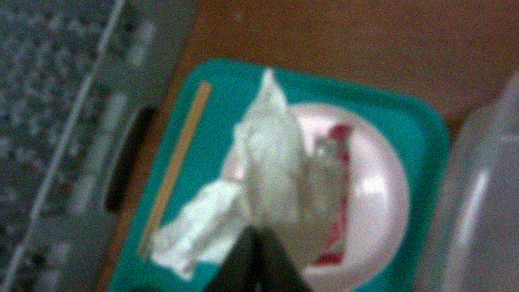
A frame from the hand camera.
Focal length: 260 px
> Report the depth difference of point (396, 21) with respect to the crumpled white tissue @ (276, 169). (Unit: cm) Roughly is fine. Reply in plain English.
That's about 17 centimetres.
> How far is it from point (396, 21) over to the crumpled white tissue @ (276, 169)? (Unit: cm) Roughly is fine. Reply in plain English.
26 centimetres or so.
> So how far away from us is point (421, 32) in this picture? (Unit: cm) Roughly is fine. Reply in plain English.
Approximately 27 centimetres.
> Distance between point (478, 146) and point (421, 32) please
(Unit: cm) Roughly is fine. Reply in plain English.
I'd say 17 centimetres.
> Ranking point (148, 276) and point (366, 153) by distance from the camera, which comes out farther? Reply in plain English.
Point (148, 276) is further.
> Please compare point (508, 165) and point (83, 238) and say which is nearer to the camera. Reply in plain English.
The nearer one is point (508, 165).
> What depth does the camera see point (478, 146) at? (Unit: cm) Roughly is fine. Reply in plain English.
Approximately 16 centimetres.
